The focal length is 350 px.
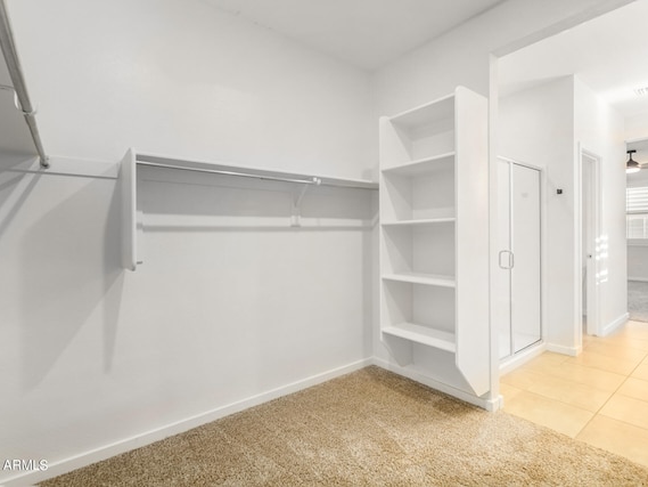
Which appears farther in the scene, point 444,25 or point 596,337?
point 596,337

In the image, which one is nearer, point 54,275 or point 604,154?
point 54,275

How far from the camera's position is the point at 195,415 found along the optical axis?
6.92ft

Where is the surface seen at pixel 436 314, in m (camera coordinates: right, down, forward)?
(0.86, 0.53, 2.60)

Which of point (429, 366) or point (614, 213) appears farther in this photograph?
point (614, 213)

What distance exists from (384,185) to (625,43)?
2.31 meters

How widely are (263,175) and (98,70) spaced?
3.20ft

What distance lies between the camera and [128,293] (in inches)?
74.6

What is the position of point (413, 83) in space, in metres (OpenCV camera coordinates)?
(0.71, -1.25, 2.69)

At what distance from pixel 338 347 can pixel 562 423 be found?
1546 millimetres

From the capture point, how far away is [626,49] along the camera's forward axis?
9.17 feet

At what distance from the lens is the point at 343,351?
9.32 feet

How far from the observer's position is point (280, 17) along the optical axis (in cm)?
227

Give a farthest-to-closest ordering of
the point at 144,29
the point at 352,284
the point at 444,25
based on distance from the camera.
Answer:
1. the point at 352,284
2. the point at 444,25
3. the point at 144,29

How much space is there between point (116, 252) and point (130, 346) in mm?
513

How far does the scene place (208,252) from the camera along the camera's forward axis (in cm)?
216

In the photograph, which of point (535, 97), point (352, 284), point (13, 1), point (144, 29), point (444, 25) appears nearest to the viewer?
point (13, 1)

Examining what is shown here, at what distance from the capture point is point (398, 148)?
2.61m

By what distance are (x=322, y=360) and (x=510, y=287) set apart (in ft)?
6.11

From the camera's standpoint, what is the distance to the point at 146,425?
196 centimetres

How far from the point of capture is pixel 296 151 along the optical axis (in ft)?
8.34

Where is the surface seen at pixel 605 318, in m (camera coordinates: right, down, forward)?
(3.25, 0.87, 3.91)

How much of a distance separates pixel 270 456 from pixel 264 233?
1.32 metres
